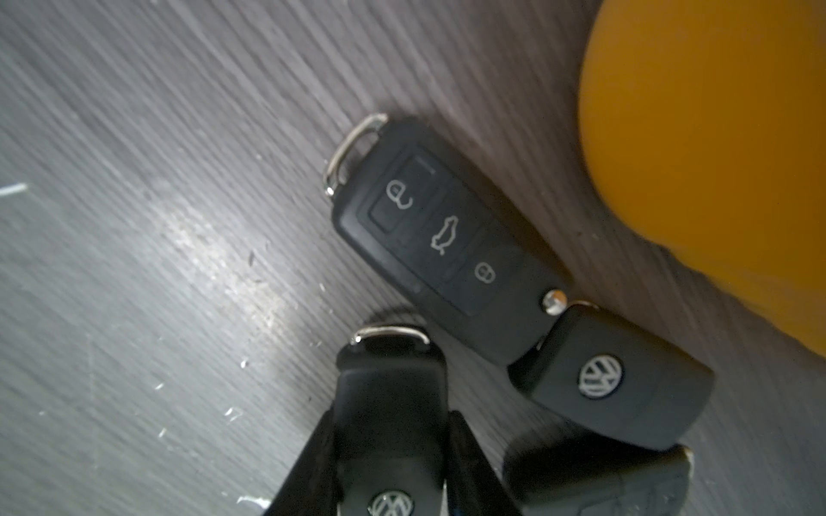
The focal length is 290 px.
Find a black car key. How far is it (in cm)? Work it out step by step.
Location: (423, 216)
Endpoints: (344, 141), (547, 331)
Size in the image = √((547 - 344)² + (331 - 141)²) = 278 px
Physical size ≈ 6.9 cm
Depth = focal length · physical size / size in the image = 290 · 6.9 / 278 = 7.2 cm
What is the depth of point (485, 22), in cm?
7.1
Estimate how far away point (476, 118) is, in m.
0.076
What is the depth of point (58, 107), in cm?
6.9
